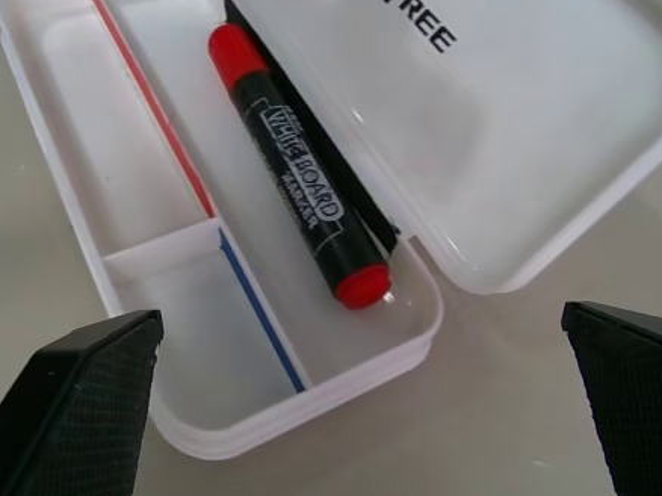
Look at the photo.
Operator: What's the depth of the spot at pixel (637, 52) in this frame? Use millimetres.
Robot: 124 mm.
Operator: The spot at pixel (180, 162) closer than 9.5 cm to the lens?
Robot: No.
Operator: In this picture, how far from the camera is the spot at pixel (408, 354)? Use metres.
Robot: 0.154 m.
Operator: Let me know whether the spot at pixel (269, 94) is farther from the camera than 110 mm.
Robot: Yes.
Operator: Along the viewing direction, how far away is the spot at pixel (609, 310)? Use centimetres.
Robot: 9.4 cm.
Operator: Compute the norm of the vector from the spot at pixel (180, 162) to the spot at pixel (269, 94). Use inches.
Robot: 1.4 in.
